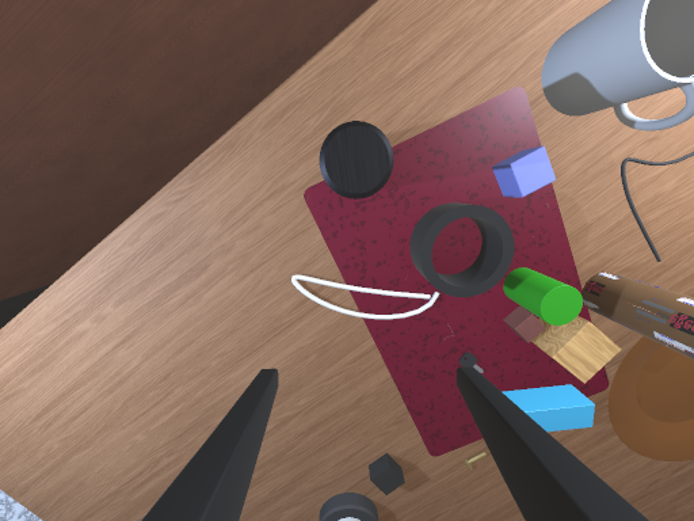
Question: Camera-to-key at pixel (469, 361) range?
Answer: 396 millimetres.

Question: Tell me how far into the scene the cube at pixel (523, 172) sits, measured from the camera.
Answer: 306 millimetres.

Question: How far is the spot at (335, 303) located from the cube at pixel (523, 172)?
Answer: 254 millimetres.

Question: If I drew a straight line from the key at pixel (469, 361) to the cylinder at pixel (544, 296), how long would it be?
Answer: 139 millimetres.

Question: Give me the depth of the can at pixel (355, 159).
Answer: 208 millimetres.

Question: Guess how far the cylinder at pixel (544, 296) is from the lens.
Answer: 304 millimetres.

Question: Is the spot at (68, 460) less than 910 millimetres away from where the picture was taken? True or false?
Answer: True.

